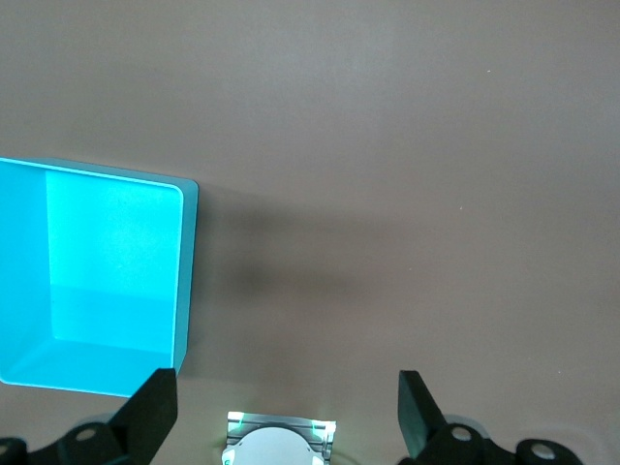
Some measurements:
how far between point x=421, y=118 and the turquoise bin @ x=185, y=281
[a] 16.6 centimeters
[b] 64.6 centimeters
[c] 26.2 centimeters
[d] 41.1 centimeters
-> d
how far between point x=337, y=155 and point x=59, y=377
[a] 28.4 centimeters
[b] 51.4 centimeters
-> b
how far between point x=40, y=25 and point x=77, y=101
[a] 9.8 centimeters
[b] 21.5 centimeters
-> a
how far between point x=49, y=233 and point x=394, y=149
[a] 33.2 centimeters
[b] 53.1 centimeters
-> b
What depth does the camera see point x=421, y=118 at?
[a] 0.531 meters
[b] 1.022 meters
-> a
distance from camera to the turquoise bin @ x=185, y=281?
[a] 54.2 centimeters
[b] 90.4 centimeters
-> a
